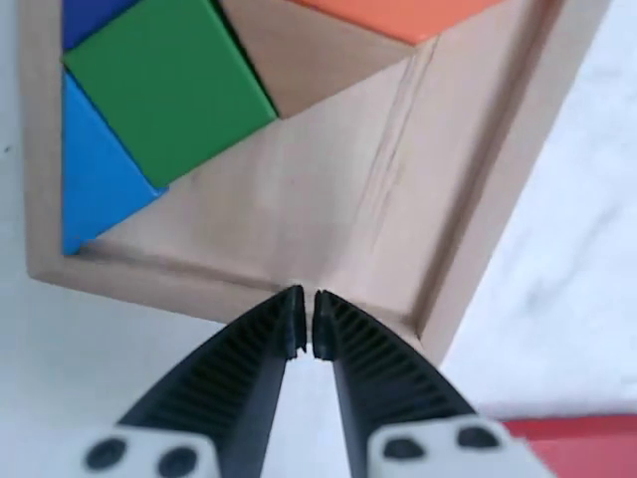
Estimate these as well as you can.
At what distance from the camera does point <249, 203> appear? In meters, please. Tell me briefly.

The z-distance from the camera to point <249, 203> is 0.130 meters.

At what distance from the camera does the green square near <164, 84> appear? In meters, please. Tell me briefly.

The z-distance from the camera to the green square near <164, 84> is 0.112 meters.

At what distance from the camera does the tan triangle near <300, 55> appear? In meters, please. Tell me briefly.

The z-distance from the camera to the tan triangle near <300, 55> is 0.107 meters.

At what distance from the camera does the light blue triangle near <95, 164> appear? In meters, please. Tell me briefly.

The z-distance from the camera to the light blue triangle near <95, 164> is 0.122 meters.

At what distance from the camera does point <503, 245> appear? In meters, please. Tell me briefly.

The z-distance from the camera to point <503, 245> is 0.132 meters.

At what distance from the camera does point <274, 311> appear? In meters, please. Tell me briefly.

The z-distance from the camera to point <274, 311> is 0.118 meters.

